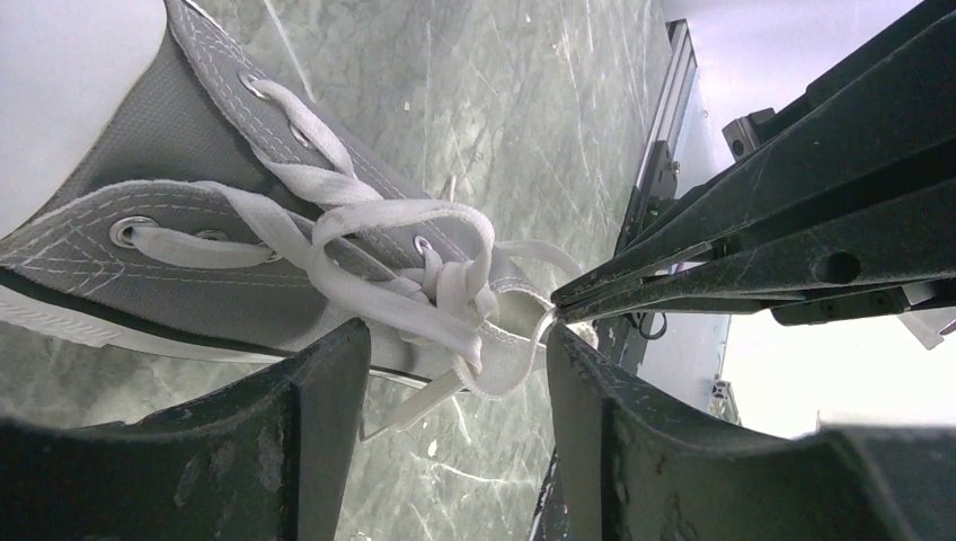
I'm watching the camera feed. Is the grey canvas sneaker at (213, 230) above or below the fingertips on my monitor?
above
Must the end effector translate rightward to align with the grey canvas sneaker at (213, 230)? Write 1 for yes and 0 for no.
0
